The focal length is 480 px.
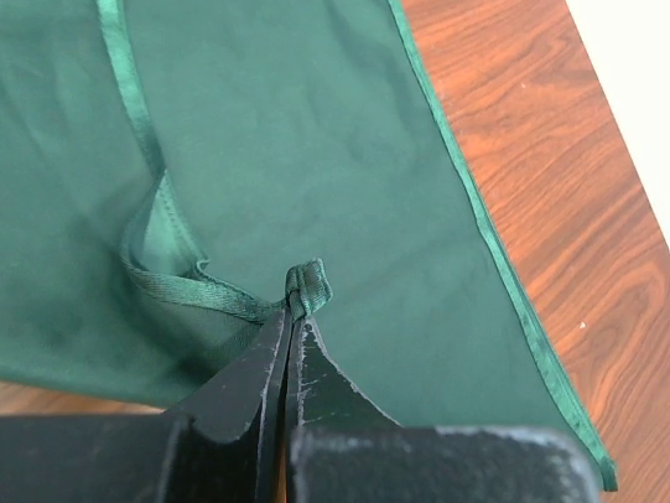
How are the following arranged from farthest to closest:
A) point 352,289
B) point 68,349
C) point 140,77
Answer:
point 352,289 → point 140,77 → point 68,349

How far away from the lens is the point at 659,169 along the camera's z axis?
44.9 cm

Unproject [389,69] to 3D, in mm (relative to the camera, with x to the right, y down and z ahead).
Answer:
(34, -114, 303)

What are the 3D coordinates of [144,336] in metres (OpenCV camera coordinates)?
(-0.083, 0.037, 0.207)

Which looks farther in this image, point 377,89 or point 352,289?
point 377,89

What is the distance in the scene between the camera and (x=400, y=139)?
0.300 metres

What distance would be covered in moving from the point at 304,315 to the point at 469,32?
0.292 meters

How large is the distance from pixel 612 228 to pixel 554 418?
172 mm

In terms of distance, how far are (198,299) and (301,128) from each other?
11.3 centimetres

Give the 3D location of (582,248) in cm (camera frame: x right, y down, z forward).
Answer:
(19.3, -0.2, 38.0)

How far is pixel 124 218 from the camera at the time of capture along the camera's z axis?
0.695 feet

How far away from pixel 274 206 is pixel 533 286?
0.662ft

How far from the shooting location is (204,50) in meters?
0.243

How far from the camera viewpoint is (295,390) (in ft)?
0.287

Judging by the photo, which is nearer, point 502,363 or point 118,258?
point 118,258

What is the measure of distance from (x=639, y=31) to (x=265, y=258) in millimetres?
399

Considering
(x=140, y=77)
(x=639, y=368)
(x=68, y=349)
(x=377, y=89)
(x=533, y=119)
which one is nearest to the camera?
(x=68, y=349)

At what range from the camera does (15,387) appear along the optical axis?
186 millimetres

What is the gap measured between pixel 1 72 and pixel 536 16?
37.9 cm

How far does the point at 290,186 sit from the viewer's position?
10.13 inches

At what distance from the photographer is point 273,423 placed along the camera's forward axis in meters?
0.077

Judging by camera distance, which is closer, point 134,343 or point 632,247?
point 134,343

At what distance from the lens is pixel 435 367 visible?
0.289m
